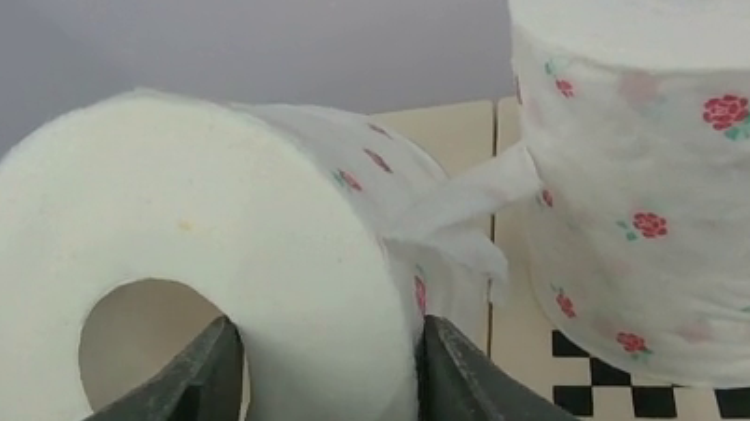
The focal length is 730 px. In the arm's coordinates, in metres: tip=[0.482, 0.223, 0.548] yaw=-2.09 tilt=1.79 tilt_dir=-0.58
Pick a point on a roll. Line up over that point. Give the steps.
Roll: pixel (256, 207)
Where the gripper would land: (332, 334)
Offset right in the image ≈ -0.006 m
Offset up in the image ≈ 0.004 m
Image right, in the arm's axes = (cos(yaw), sin(yaw)) = (cos(-2.09), sin(-2.09)) = (-0.496, -0.868)
Image up, in the arm's axes = (-sin(yaw), cos(yaw)) = (0.868, -0.496)
Move = offset right × image right + offset up × image up = -0.006 × (-0.496, -0.868) + 0.004 × (0.868, -0.496) = (0.006, 0.003) m
Target = tip + move = (0.482, 0.223) + (0.006, 0.003) = (0.488, 0.226) m
Length of the move = √(0.006² + 0.003²) = 0.007 m
Lined up before the move (within 0.02 m)? 0.007 < 0.02, so yes
